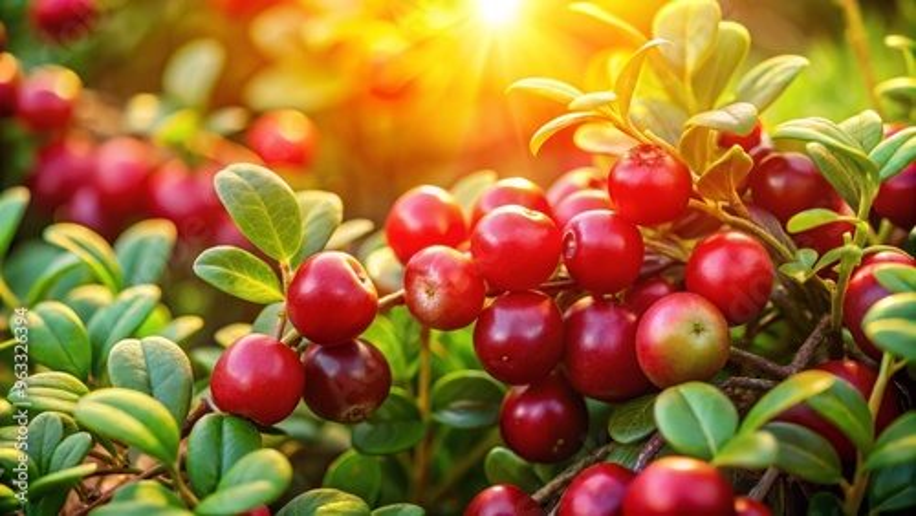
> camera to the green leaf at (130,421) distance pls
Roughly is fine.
Approximately 5 in.
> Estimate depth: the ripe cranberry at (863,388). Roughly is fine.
Around 5 in.
